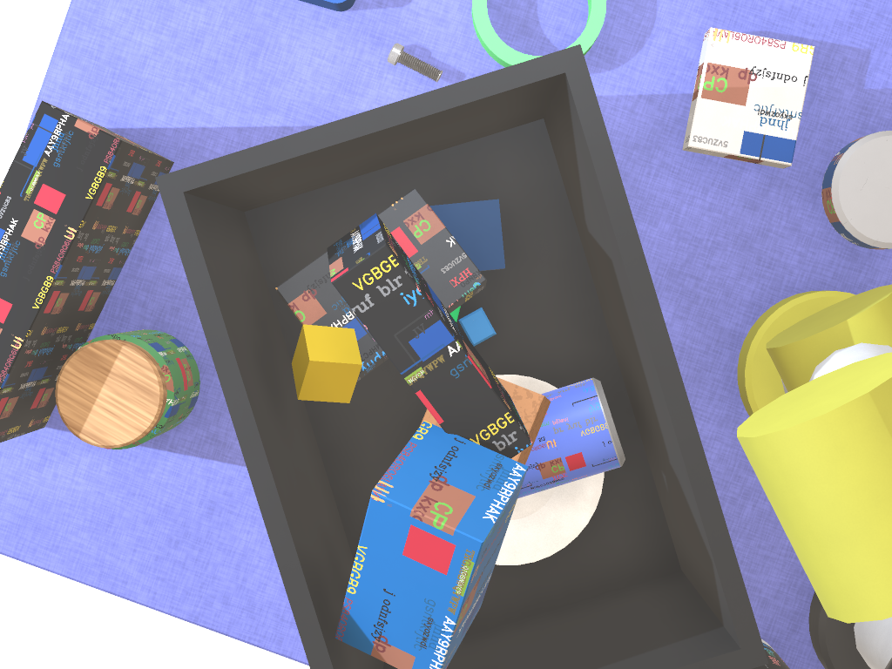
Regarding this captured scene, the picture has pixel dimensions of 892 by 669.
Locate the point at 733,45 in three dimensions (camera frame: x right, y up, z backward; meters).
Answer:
(0.208, 0.209, -0.966)

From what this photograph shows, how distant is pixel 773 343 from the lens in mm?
891

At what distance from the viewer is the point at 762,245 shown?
998mm

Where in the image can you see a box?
(748, 97)

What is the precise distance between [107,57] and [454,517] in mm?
477

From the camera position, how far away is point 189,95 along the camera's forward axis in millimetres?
1000

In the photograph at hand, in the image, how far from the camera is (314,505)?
90.8cm

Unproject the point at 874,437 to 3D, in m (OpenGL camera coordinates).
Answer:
(0.198, -0.048, -0.618)

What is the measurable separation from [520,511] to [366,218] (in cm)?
24.8

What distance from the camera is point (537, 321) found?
1.00 meters

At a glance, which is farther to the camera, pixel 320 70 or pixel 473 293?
pixel 320 70

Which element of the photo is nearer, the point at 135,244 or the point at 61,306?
the point at 61,306

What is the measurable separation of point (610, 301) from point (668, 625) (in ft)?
0.72

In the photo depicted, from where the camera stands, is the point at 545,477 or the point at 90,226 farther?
the point at 545,477

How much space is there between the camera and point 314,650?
79.3 cm

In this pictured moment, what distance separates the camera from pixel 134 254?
39.59 inches

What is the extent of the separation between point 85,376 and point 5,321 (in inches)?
2.62

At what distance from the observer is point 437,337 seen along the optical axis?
786 mm
